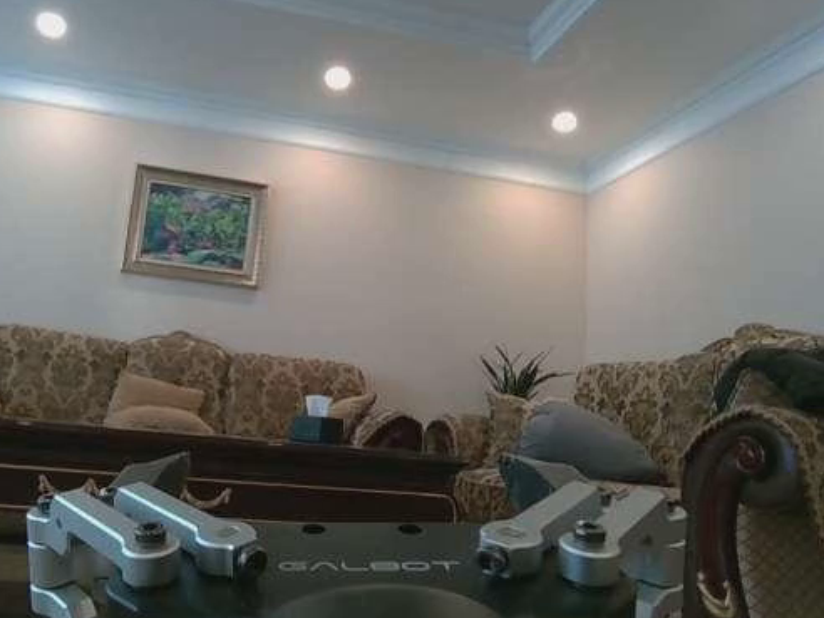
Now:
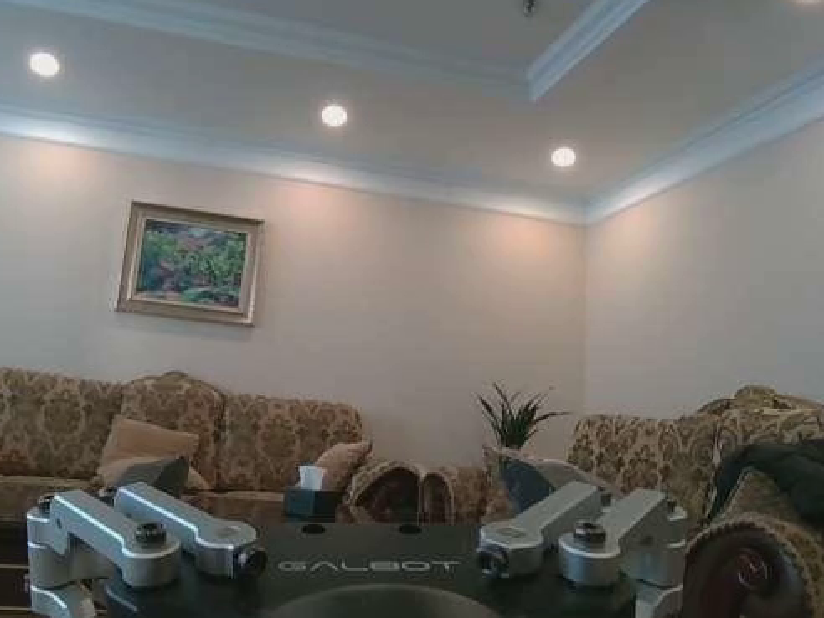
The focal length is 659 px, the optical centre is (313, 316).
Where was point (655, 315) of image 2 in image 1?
[656, 276]
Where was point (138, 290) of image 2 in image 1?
[143, 252]
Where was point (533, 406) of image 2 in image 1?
[534, 367]
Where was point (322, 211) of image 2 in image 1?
[325, 176]
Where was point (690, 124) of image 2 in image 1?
[690, 84]
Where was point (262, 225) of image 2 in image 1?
[266, 189]
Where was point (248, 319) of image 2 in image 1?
[252, 281]
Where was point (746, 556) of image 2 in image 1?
[744, 443]
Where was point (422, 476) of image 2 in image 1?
[426, 424]
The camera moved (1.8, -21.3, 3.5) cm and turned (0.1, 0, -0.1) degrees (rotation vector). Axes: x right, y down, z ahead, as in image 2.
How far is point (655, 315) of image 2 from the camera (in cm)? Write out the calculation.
Match in image 1: (656, 276)
Lens distortion: small
Without the rotation = (656, 276) rotated by (-0.1, 0, 0.1) degrees = (656, 278)
Parallax in y = 278 − 315 = -37 px
Pixels from centre = 278 − 316 = -38 px
Depth = (focal length × move down − pixels from centre × move ahead) / parallax = (659 × (-21.3) − (-38) × 3.5) / (-37) = (-14036.7 − (-133)) / (-37) = -13903.7 / (-37) = 375.8 cm
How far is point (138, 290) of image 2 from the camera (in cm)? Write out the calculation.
Match in image 1: (143, 252)
Lens distortion: small
Without the rotation = (143, 252) rotated by (-0.1, 0, 0.1) degrees = (143, 253)
Parallax in y = 253 − 290 = -37 px
Pixels from centre = 253 − 316 = -63 px
Depth = (focal length × move down − pixels from centre × move ahead) / parallax = (659 × (-21.3) − (-63) × 3.5) / (-37) = (-14036.7 − (-220.5)) / (-37) = -13816.2 / (-37) = 373.4 cm
